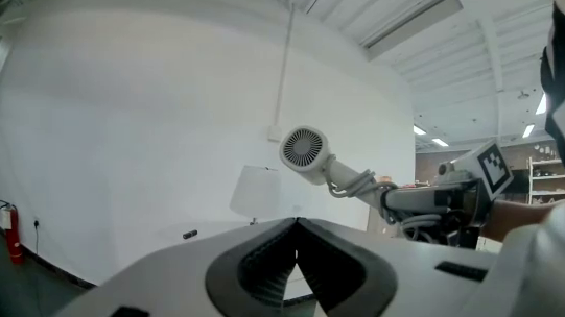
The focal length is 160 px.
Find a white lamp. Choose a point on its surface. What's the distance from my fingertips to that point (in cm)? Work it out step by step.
Where the fingertips would meet: pixel (305, 214), depth ≈ 11.0 cm
White lamp: pixel (256, 197), depth ≈ 52.2 cm
Forward = object depth − fingertip depth = 52.2 − 11.0 = 41.2 cm
Right of the fingertips ≈ -14.0 cm
Down from the fingertips ≈ 14.0 cm
Distance = √(forward² + right² + down²) = √(41.2² + (-14.0)² + 14.0²) = 45.7 cm
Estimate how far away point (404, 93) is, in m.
1.959
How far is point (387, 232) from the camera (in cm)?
127.4
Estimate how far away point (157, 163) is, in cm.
73.7
